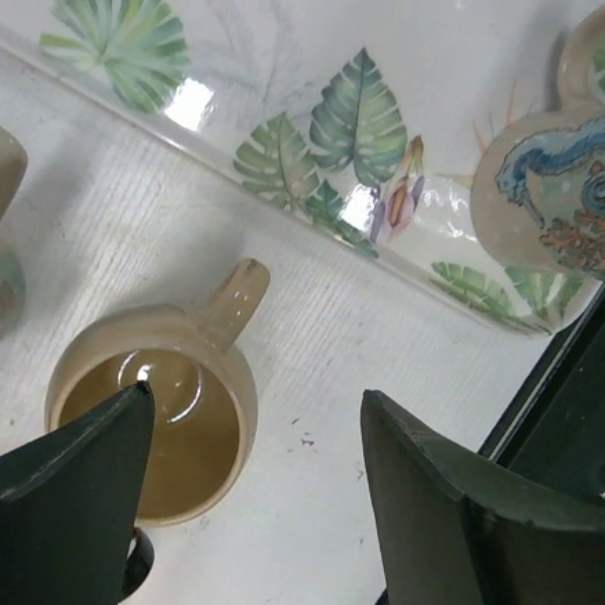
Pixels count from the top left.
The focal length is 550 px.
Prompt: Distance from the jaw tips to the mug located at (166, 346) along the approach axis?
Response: 59 millimetres

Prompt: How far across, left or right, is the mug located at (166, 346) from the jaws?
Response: left by 40 millimetres

